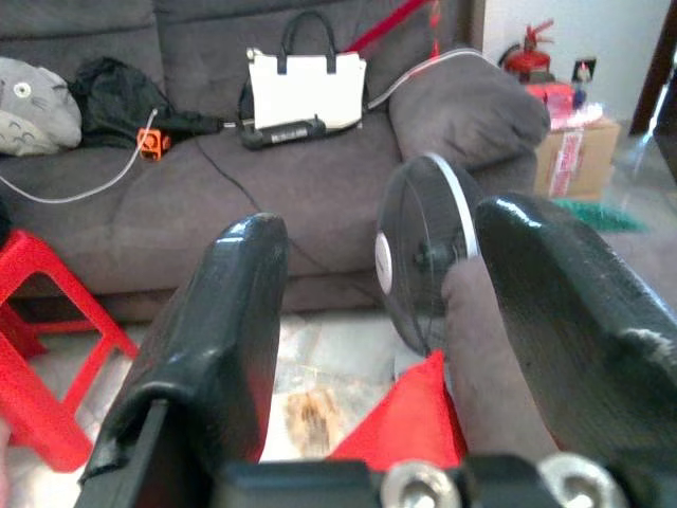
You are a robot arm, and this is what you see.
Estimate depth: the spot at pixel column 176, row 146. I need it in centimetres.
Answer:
118.1 centimetres.
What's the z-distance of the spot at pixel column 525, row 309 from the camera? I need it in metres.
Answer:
0.079 metres.
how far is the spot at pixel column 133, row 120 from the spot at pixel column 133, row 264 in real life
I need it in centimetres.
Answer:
49.9 centimetres.
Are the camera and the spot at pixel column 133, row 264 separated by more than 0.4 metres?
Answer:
Yep.
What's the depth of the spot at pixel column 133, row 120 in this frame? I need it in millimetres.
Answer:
1239 millimetres.
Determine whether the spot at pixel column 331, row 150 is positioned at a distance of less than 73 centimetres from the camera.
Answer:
Nope.
